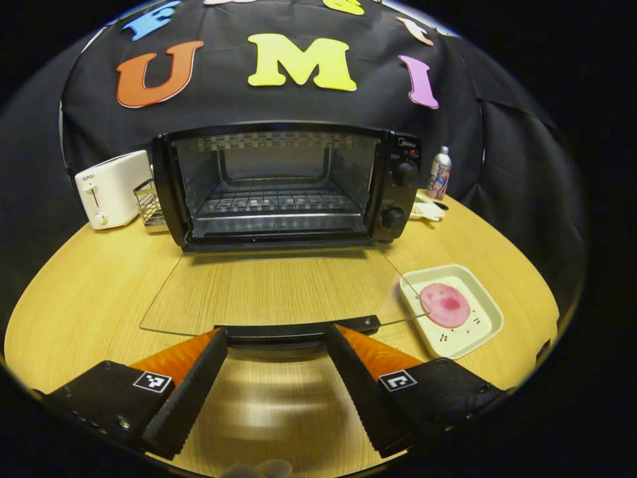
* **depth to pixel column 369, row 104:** 52.8cm.
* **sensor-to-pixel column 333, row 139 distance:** 21.7cm.
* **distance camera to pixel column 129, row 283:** 18.6cm.
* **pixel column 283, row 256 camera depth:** 27.4cm.
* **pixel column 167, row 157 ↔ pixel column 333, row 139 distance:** 18.7cm.
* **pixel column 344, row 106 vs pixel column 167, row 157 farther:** Pixel column 344, row 106.
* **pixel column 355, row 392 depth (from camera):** 8.0cm.
